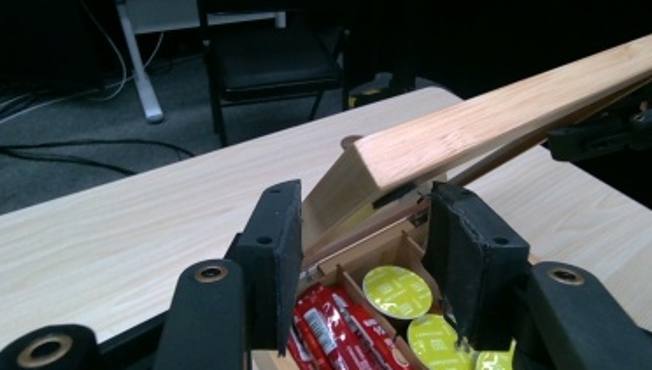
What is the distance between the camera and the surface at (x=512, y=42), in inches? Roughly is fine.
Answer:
50 in
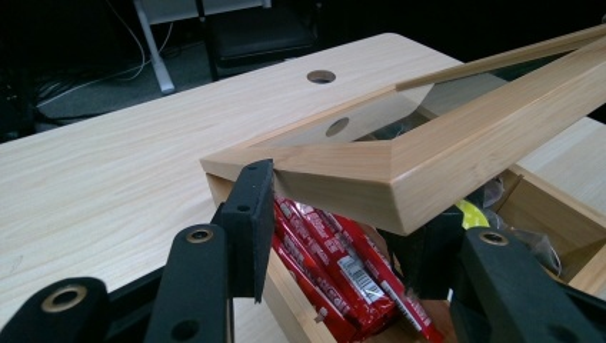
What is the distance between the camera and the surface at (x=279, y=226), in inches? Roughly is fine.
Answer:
9 in
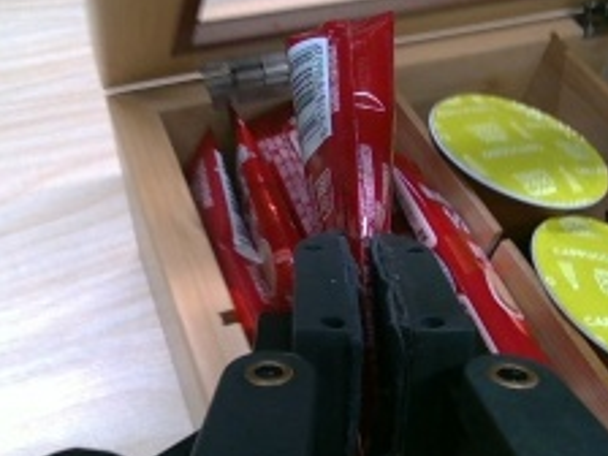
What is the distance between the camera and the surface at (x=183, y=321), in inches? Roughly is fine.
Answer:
5 in
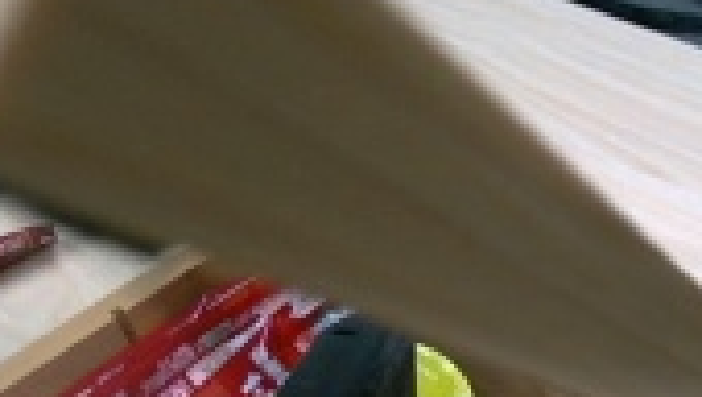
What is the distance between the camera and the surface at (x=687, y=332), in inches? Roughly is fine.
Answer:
3 in
